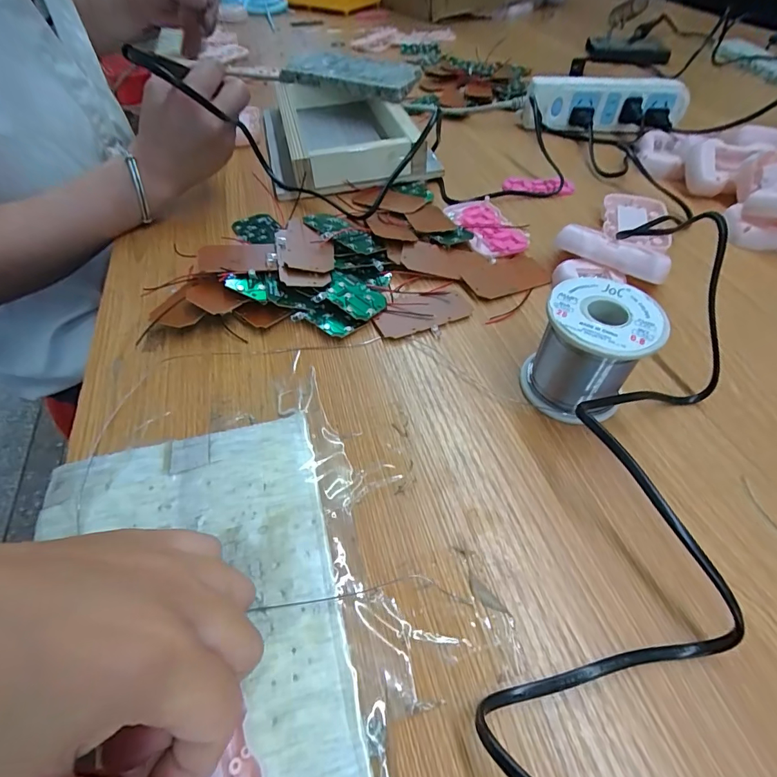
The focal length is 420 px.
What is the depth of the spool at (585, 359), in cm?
25.3
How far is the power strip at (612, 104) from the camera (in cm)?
52.5
